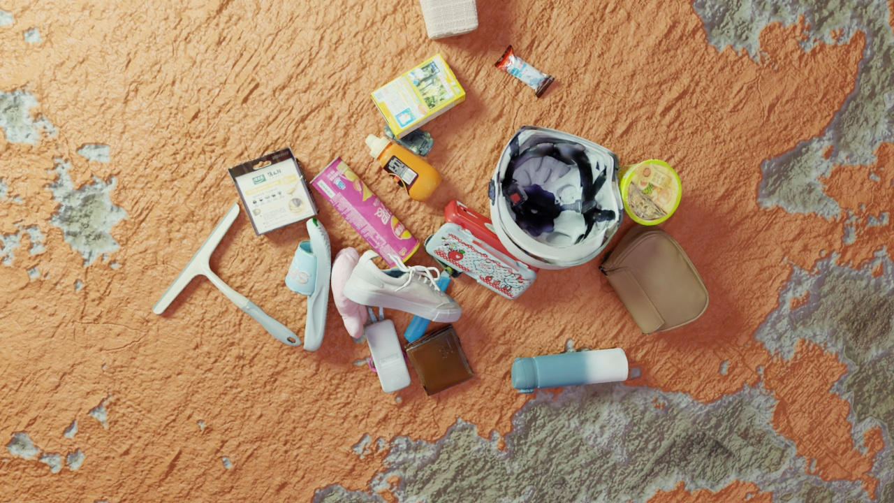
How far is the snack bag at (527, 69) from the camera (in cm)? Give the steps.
Edges: (502, 55), (547, 88)
Physical size parallel to the image plane ≈ 9.8 cm
Size in pixels = √((547 − 502)² + (88 − 55)²) = 56 px
Focal length ≈ 640 px
Distance = focal length × physical size / size in pixels = 640 × 9.8 / 56 = 112.0 cm
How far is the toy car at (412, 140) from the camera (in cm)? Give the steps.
Edges: (384, 126), (432, 147)
Physical size parallel to the image plane ≈ 9.1 cm
Size in pixels = √((432 − 384)² + (147 − 126)²) = 52 px
Distance = focal length × physical size / size in pixels = 640 × 9.1 / 52 = 112.0 cm
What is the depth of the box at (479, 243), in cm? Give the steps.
Edges: (445, 208), (530, 286)
Physical size parallel to the image plane ≈ 20.8 cm
Size in pixels = √((530 − 445)² + (286 − 208)²) = 115 px
Distance = focal length × physical size / size in pixels = 640 × 20.8 / 115 = 115.8 cm
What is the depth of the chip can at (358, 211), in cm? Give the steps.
Edges: (324, 168), (410, 258)
Physical size parallel to the image plane ≈ 21.7 cm
Size in pixels = √((410 − 324)² + (258 − 168)²) = 124 px
Distance = focal length × physical size / size in pixels = 640 × 21.7 / 124 = 112.0 cm
